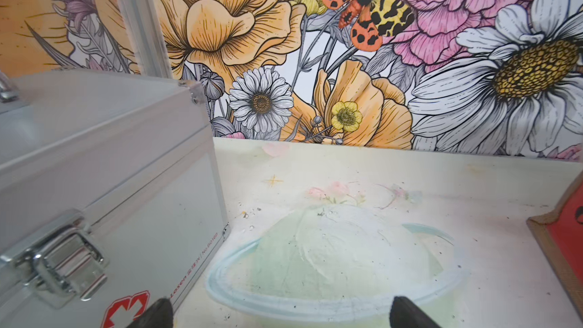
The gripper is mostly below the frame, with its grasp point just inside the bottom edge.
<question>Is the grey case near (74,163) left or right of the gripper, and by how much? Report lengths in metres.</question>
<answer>left 0.095 m</answer>
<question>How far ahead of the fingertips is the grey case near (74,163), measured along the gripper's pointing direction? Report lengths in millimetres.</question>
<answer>about 33 mm</answer>
